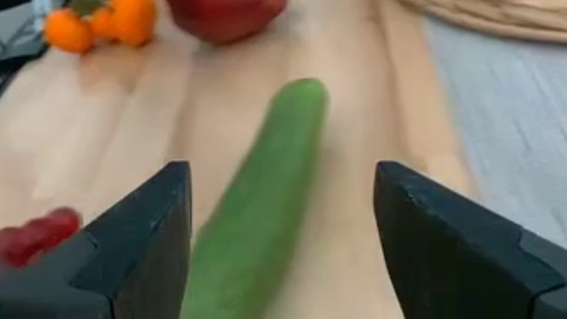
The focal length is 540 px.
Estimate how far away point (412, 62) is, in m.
0.31
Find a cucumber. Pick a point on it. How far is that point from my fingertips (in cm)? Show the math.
Where the fingertips would meet: at (292, 180), depth ≈ 10.9 cm
Cucumber: at (252, 216), depth ≈ 21.7 cm
Forward = object depth − fingertip depth = 21.7 − 10.9 = 10.8 cm
Right of the fingertips ≈ -0.5 cm
Down from the fingertips ≈ 3.3 cm
Distance = √(forward² + right² + down²) = √(10.8² + (-0.5)² + 3.3²) = 11.3 cm
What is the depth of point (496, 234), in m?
0.07
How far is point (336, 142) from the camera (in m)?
0.28
